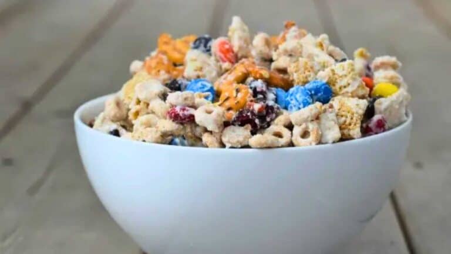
In this image, the depth of the blue candy at (201,87) is roughly twenty-one inches.
The blue candy at (201,87) lies at a distance from the spot at (352,140) of about three inches.
The 3D distance between the pretzel at (252,72) and the spot at (178,154) comes to two inches.
The segment joining the spot at (263,161) and the spot at (269,209) has a length of one inch.
